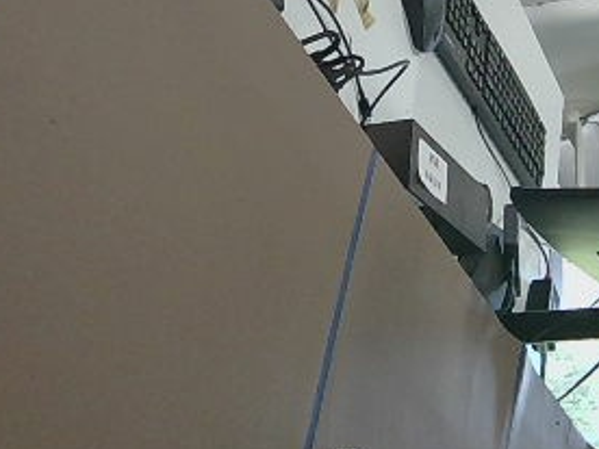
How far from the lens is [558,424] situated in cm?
127.7

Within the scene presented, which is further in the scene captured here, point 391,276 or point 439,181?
point 439,181

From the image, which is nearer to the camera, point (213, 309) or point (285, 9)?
point (213, 309)

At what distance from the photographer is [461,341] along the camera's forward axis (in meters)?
1.018

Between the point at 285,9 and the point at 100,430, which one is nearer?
the point at 100,430

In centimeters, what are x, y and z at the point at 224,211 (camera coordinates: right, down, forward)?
(-4.9, -0.9, 67.6)

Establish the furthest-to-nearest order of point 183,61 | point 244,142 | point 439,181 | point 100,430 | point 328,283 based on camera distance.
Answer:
point 439,181 → point 328,283 → point 244,142 → point 183,61 → point 100,430

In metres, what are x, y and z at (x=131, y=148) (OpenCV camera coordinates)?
(-0.098, -0.045, 0.599)

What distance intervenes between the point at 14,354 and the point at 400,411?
44.5 centimetres

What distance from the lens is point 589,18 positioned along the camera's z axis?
2422 mm

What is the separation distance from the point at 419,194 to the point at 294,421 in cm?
38.1

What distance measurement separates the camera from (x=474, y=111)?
1395 mm

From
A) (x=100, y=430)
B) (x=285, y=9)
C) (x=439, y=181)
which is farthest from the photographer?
(x=439, y=181)

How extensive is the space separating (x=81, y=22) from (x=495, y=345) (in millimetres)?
678

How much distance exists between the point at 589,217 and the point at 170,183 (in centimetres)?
62.5

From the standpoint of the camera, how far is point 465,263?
4.092ft

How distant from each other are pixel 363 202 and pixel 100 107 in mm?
325

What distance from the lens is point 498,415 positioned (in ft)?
3.585

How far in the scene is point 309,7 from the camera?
101.3 centimetres

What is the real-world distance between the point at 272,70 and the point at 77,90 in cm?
20.8

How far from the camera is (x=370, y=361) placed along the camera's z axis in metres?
0.845

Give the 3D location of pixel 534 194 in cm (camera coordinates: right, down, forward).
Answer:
(25.6, -3.2, 108.4)

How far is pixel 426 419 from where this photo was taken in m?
0.930
